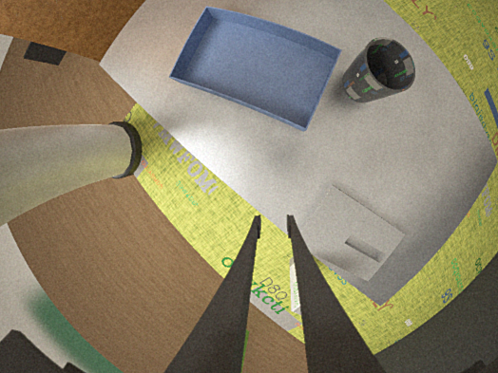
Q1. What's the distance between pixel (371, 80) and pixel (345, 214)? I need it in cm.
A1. 17.0 cm

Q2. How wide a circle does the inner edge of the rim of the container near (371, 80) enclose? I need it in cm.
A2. 5.4 cm

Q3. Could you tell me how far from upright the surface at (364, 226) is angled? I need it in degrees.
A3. 90 degrees

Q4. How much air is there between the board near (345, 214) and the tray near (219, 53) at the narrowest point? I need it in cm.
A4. 7.6 cm

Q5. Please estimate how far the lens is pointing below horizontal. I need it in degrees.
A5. 75 degrees

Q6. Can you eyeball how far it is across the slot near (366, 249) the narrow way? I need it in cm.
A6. 1.7 cm

